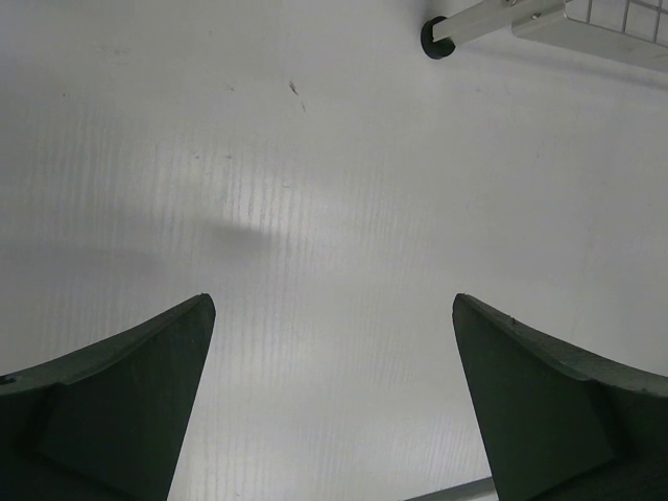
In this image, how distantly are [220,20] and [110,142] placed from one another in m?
0.077

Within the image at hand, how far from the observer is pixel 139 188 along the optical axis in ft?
0.622

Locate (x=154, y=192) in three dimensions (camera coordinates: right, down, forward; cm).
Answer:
(-8.6, -3.0, 19.3)

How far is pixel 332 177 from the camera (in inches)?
9.23

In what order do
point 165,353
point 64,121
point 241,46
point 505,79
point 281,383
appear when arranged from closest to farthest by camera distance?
point 165,353
point 64,121
point 241,46
point 281,383
point 505,79

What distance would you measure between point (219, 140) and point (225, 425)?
156mm

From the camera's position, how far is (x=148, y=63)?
0.598 feet

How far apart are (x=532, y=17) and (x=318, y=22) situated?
10.8 cm

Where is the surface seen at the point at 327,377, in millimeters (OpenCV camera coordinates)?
(-6, 76, 257)

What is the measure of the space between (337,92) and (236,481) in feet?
0.763

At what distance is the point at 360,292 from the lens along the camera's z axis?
0.845ft

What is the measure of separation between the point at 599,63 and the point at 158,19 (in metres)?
0.328

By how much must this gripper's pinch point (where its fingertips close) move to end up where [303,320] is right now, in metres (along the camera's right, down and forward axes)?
(-0.018, 0.021, 0.093)

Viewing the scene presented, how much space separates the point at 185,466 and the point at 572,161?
353 millimetres

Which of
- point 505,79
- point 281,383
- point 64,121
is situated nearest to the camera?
point 64,121

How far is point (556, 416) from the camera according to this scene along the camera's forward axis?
0.080 meters

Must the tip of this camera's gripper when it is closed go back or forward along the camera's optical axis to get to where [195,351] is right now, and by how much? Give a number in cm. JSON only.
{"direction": "back", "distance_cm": 1.9}

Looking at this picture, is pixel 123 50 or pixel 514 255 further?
pixel 514 255

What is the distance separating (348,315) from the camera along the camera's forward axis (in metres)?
0.256

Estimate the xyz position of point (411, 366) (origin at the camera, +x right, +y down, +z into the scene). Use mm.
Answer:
(53, 78, 289)

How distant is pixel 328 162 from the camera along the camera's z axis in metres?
0.232

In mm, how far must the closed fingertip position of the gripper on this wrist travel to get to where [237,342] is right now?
98

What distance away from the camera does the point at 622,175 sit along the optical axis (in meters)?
0.368

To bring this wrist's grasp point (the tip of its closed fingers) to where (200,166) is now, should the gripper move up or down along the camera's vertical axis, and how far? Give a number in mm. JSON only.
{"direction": "up", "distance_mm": 62}

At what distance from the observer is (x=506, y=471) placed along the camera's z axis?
0.104 m

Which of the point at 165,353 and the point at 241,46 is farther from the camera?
the point at 241,46

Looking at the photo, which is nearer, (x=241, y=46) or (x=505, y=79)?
(x=241, y=46)
